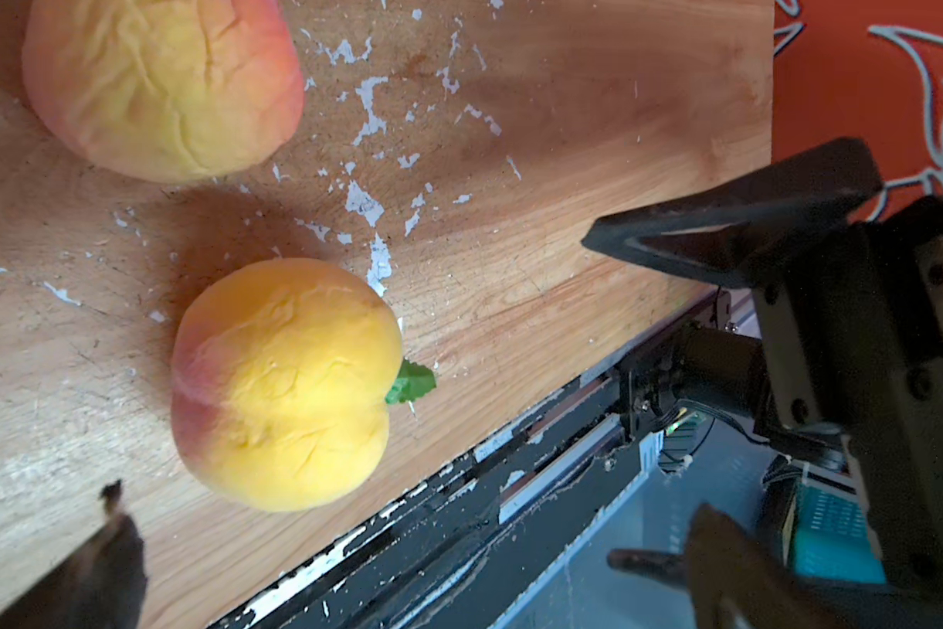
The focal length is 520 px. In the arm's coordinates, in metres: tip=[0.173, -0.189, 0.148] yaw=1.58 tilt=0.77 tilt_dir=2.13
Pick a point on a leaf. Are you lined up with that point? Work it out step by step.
Leaf: at (412, 382)
Where the gripper would land, going straight down: (246, 420)
Error right in the image ≈ 0.070 m
Error up in the image ≈ -0.008 m, after correcting for the viewing angle (in raw pixels, the point is above the landing spot)
Image right, in the arm's axes = (cos(yaw), sin(yaw)) = (cos(1.58), sin(1.58)) = (-0.009, 1.000)
Image up, in the arm's axes = (-sin(yaw), cos(yaw)) = (-1.000, -0.009)
Move = error right × image right + error up × image up = 0.070 × (-0.009, 1.000) + (-0.008) × (-1.000, -0.009) = (0.007, 0.070) m
Goal = tip + move = (0.173, -0.189) + (0.007, 0.070) = (0.180, -0.119) m
Distance to move = √(0.007² + 0.070²) = 0.070 m
Lined up (within 0.02 m)? 0.070 ≥ 0.02, so no
